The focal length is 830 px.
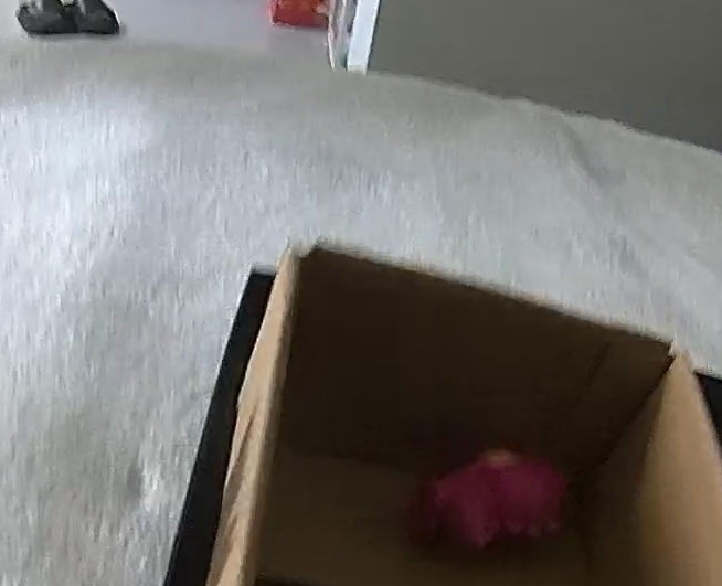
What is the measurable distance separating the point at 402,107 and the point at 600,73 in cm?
122.0

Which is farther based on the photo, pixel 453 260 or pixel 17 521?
pixel 453 260

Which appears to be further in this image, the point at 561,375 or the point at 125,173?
the point at 125,173

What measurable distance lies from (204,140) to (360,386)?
34.3 cm

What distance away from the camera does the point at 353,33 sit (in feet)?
6.179

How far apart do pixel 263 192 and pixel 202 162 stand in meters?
0.054

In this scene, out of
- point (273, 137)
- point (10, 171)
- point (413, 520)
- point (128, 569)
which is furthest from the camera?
point (273, 137)

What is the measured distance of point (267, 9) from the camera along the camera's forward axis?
2.458m

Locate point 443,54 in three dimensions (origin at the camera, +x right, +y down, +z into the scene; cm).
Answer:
(19.3, -52.8, 175.2)

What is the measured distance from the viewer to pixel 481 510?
30.0cm

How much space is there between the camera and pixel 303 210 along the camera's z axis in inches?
21.54

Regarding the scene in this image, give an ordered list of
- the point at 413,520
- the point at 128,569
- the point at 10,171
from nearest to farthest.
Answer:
the point at 128,569 < the point at 413,520 < the point at 10,171

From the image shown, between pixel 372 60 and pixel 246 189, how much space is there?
4.228 ft

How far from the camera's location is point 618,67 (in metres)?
1.767

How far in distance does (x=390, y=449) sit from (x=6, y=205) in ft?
0.995

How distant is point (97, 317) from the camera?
0.401 m

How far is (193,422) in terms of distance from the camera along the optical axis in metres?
0.355

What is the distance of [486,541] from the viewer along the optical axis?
0.960ft

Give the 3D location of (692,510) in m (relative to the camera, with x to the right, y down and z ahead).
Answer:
(0.116, 0.068, 0.258)

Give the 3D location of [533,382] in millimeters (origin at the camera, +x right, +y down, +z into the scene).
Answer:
(68, 33, 314)

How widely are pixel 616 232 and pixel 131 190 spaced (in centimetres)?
36.3

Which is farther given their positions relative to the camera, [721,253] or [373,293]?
[721,253]

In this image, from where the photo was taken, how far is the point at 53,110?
0.606 m
